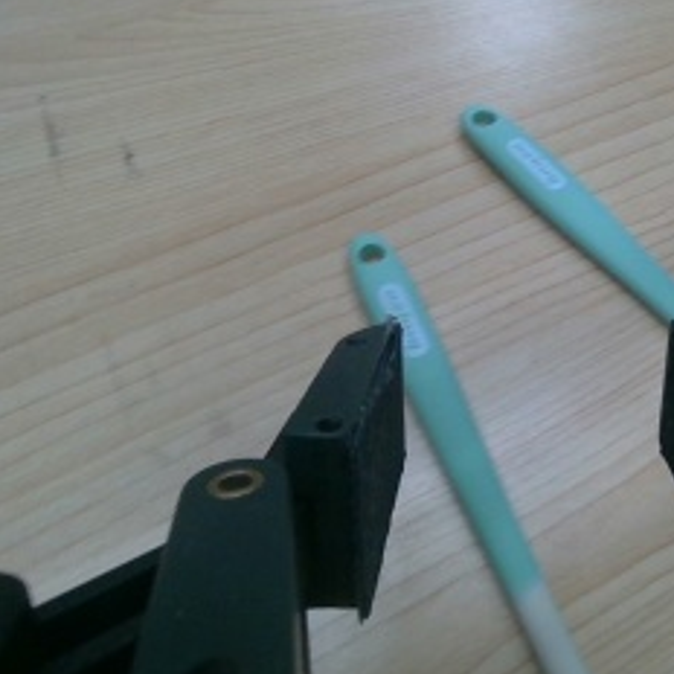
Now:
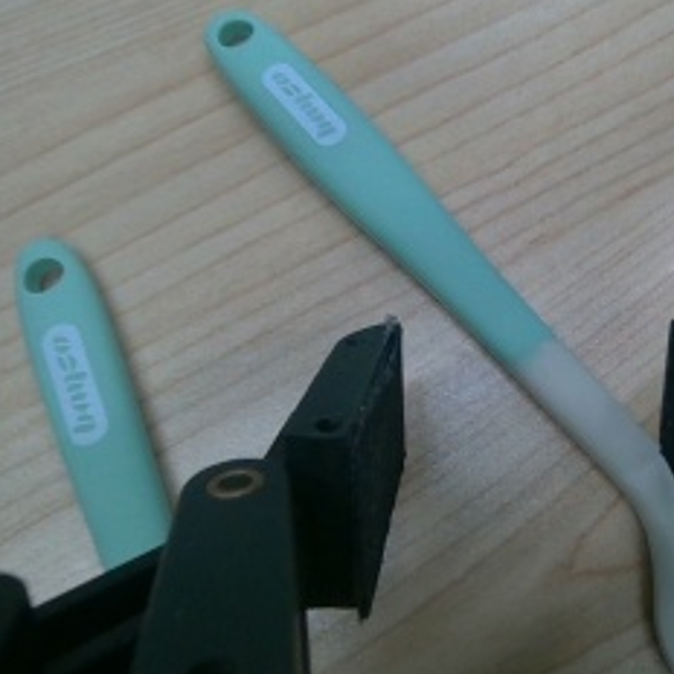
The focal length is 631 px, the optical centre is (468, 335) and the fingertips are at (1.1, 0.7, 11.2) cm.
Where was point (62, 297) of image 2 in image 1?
[384, 268]
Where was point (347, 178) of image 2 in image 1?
[566, 211]
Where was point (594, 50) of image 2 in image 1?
out of view
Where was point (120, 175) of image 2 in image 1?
[406, 199]
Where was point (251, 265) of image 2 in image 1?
[500, 261]
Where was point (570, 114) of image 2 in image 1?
out of view
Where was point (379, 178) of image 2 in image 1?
[589, 211]
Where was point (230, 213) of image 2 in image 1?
[483, 228]
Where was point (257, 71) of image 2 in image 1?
[502, 141]
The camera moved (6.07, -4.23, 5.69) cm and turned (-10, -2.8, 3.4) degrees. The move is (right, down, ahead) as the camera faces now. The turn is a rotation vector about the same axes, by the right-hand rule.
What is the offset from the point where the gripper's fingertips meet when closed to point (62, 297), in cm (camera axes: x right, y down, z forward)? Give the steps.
Match in image 1: (384, 268)
Lens distortion: small
Corrected for the turn = (384, 268) rotated by (10, 2.8, -3.4) degrees = (406, 159)
Parallax in x = 406 - 62 = 344 px
Pixels from centre = 406 - 468 = -62 px
Depth = (focal length · move right - pixels from centre · move ahead) / parallax = (631 · 6.07 - (-62) · 5.69) / 344 = (3830.17 - (-352.78)) / 344 = 4182.95 / 344 = 12.2 cm
Right of the camera = (x - centre x) · depth / focal length = (62 - 468) · 12.2 / 631 = -7.8 cm
Down from the camera = (y - centre y) · depth / focal length = (297 - 335) · 12.2 / 631 = -0.7 cm
From the fingertips = (right, down, depth) - fingertips = (-7.8, -0.7, 12.2) - (1.1, 0.7, 11.2) = (-8.9, -1.4, 1.0) cm
Between the fingers? no
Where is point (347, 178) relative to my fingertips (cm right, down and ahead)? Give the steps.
Match in image 1: (566, 211)
Lens distortion: small
Corrected for the turn = (566, 211) rotated by (10, 2.8, -3.4) degrees = (593, 83)
Parallax in x = 593 - 347 = 246 px
Pixels from centre = 593 - 468 = 125 px
Depth = (focal length · move right - pixels from centre · move ahead) / parallax = (631 · 6.07 - 125 · 5.69) / 246 = (3830.17 - 711.25) / 246 = 3118.92 / 246 = 12.7 cm
Right of the camera = (x - centre x) · depth / focal length = (347 - 468) · 12.7 / 631 = -2.4 cm
Down from the camera = (y - centre y) · depth / focal length = (178 - 335) · 12.7 / 631 = -3.2 cm
From the fingertips = (right, down, depth) - fingertips = (-2.4, -3.2, 12.7) - (1.1, 0.7, 11.2) = (-3.5, -3.9, 1.5) cm
Between the fingers? no
